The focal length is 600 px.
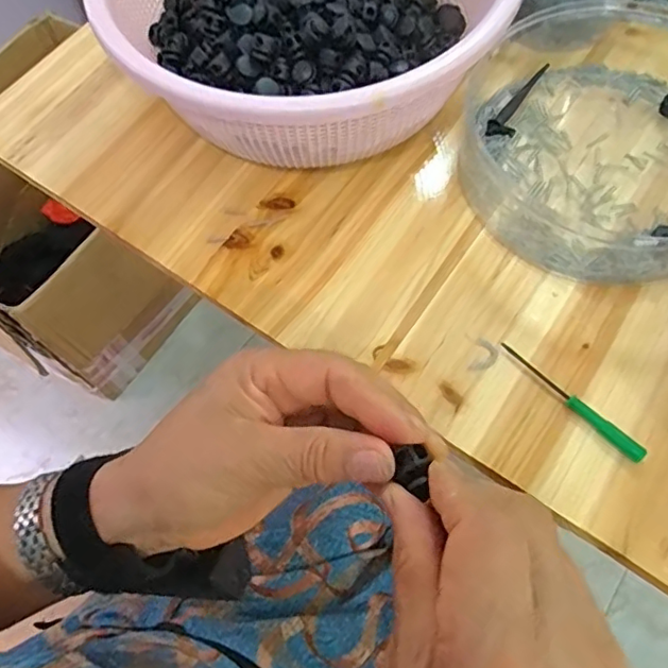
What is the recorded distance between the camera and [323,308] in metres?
0.391

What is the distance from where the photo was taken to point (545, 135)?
43.3cm

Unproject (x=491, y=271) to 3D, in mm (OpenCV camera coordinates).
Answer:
(104, -41, 396)

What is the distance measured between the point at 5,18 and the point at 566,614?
157.3cm

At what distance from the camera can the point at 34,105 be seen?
0.480 m

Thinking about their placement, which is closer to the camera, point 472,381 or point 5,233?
point 472,381

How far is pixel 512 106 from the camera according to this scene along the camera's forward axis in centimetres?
44.3

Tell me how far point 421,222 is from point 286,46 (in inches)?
5.76

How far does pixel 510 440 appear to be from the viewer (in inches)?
13.71

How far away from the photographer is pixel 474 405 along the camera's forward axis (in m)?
0.358

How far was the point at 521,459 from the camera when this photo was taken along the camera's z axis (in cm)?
34.3

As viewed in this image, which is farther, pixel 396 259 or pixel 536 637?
pixel 396 259

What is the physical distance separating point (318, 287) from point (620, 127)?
255mm

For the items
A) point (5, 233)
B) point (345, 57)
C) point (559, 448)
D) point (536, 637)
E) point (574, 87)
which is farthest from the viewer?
point (5, 233)

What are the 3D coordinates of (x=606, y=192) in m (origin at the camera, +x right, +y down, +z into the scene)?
(0.187, -0.097, 0.409)

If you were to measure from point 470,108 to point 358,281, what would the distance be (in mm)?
169

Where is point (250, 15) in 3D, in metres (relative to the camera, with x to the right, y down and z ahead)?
(-0.057, -0.216, 0.406)

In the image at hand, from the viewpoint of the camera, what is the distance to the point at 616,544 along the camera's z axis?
1.056ft

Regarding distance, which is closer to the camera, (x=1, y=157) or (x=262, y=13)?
(x=262, y=13)

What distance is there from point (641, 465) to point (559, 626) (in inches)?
8.23

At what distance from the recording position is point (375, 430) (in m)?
0.226

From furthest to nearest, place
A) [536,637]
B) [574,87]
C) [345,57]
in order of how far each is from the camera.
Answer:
[574,87] > [345,57] > [536,637]

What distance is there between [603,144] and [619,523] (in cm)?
26.1
